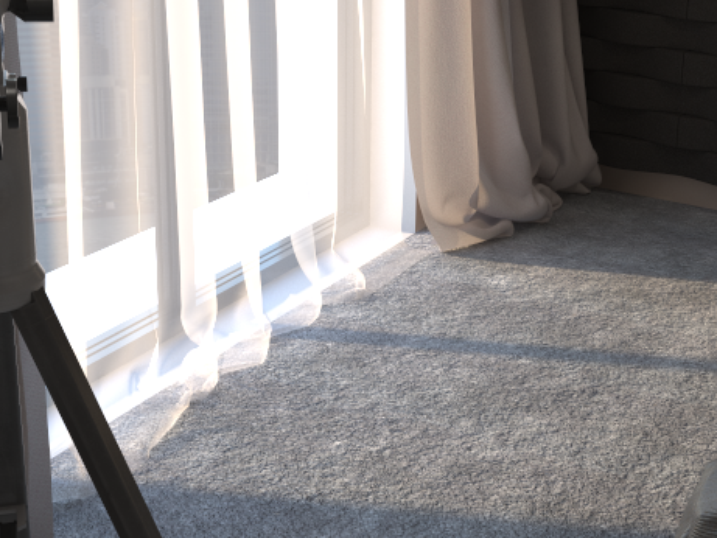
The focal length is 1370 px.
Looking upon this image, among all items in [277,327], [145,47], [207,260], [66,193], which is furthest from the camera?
[277,327]

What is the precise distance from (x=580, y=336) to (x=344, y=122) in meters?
0.77

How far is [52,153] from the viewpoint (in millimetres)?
2372

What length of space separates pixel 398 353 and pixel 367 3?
2.94ft

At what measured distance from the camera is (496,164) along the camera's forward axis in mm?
3848

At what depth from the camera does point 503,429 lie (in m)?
2.72

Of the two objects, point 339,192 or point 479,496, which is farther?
point 339,192

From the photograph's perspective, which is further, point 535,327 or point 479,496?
point 535,327

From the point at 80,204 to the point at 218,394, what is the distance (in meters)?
0.61

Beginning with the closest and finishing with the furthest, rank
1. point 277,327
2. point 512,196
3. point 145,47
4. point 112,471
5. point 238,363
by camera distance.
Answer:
point 112,471, point 145,47, point 238,363, point 277,327, point 512,196

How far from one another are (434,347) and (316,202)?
0.45 meters

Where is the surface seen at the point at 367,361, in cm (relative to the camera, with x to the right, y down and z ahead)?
(2, 20, 305)

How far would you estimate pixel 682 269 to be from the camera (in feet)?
12.0

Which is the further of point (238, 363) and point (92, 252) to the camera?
point (238, 363)

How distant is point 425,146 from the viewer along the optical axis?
371 centimetres

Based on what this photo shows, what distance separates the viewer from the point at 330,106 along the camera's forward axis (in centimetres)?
321

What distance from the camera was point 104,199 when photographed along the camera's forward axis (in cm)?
258

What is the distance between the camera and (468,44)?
363 cm

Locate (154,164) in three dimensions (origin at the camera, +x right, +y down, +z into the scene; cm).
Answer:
(-37, -20, 269)

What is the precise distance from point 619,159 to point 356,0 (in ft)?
4.35

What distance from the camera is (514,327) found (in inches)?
128

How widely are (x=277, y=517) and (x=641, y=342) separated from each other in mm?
1102

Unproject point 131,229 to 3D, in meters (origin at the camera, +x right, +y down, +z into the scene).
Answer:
(-0.40, -0.07, 2.62)
